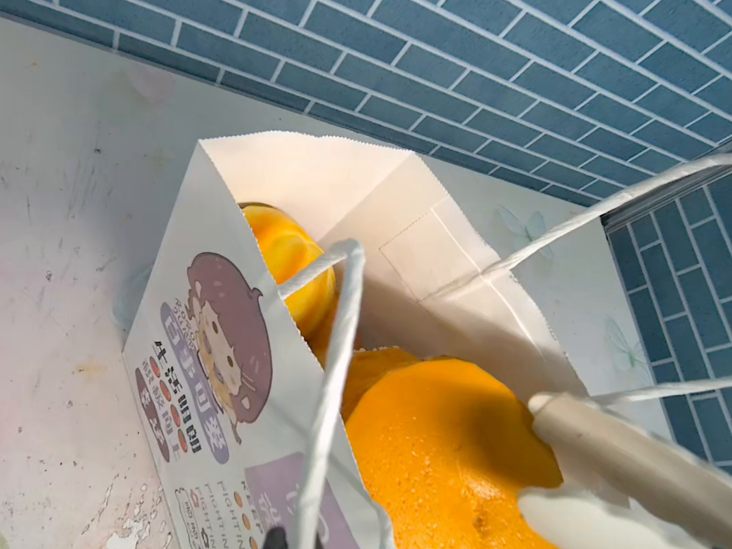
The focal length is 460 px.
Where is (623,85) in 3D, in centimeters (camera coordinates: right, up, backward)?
(34.0, 23.9, -69.3)

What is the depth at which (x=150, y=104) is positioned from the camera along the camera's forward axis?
478mm

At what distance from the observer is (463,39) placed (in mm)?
575

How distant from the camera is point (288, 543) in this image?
0.278 ft

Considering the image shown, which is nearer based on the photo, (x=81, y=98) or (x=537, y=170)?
(x=81, y=98)

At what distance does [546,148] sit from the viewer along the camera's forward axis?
2.593 ft

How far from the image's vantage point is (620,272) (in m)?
0.945

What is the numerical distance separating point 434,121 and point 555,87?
0.523 feet

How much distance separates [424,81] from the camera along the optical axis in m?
0.621

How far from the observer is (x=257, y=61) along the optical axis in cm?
54.6

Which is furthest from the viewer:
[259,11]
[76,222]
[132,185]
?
[259,11]

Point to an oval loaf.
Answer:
(289, 257)

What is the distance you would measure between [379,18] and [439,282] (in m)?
0.403

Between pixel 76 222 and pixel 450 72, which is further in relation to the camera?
pixel 450 72

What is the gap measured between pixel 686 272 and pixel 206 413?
2.935 feet

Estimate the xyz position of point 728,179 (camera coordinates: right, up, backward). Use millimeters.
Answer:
(559, 140, -834)

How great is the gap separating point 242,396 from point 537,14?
0.568 metres

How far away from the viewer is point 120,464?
344 millimetres
